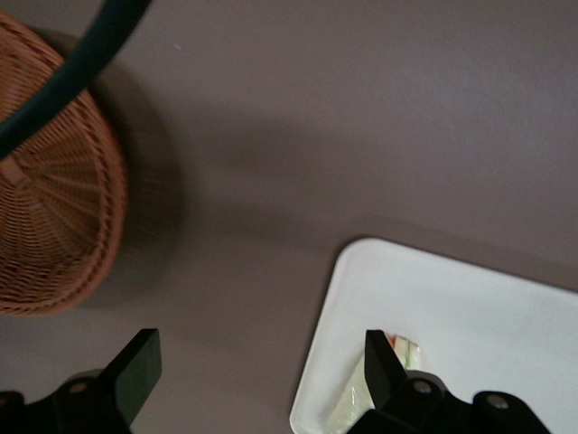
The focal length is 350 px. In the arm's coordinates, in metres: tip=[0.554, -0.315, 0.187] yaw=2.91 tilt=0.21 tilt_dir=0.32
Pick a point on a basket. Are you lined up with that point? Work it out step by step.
Basket: at (63, 180)
Spot straight below the gripper: (311, 224)
Gap right in the picture ≈ -0.247 m
Gap up in the picture ≈ 0.044 m
Picture right, in the arm's axes = (cos(yaw), sin(yaw)) = (cos(2.91), sin(2.91)) = (-0.973, 0.230)
Picture up, in the arm's axes = (-sin(yaw), cos(yaw)) = (-0.230, -0.973)
Move = gap right · picture right + gap up · picture up = -0.247 · (-0.973, 0.230) + 0.044 · (-0.230, -0.973) = (0.230, -0.100) m
Goal = tip + move = (0.554, -0.315) + (0.230, -0.100) = (0.784, -0.415) m
Length of the move = √(0.230² + (-0.100)²) = 0.251 m
Lined up (within 0.02 m)? 0.251 ≥ 0.02, so no
